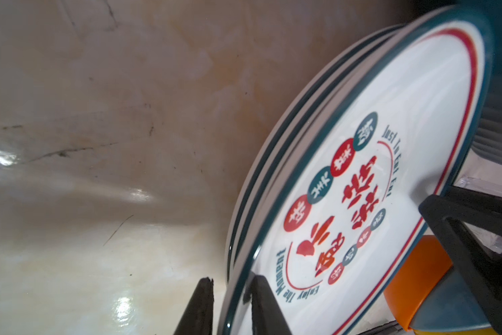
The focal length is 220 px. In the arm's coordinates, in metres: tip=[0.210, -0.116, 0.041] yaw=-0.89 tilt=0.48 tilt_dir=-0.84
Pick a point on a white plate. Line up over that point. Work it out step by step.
White plate: pixel (390, 134)
Where the gripper would land: (227, 293)
Error right in the picture ≈ 0.097 m
Error up in the picture ≈ 0.049 m
Picture right, in the arm's axes = (cos(yaw), sin(yaw)) = (cos(-0.89), sin(-0.89)) = (0.629, -0.777)
Picture up, in the arm's axes = (-sin(yaw), cos(yaw)) = (0.777, 0.629)
Move = error right × picture right + error up × picture up = 0.097 × (0.629, -0.777) + 0.049 × (0.777, 0.629) = (0.099, -0.045) m
New position = tip + move = (0.210, -0.116) + (0.099, -0.045) = (0.309, -0.161) m
Distance to move = √(0.099² + (-0.045)²) = 0.109 m
Lined up before the move (within 0.02 m)? 0.109 ≥ 0.02, so no
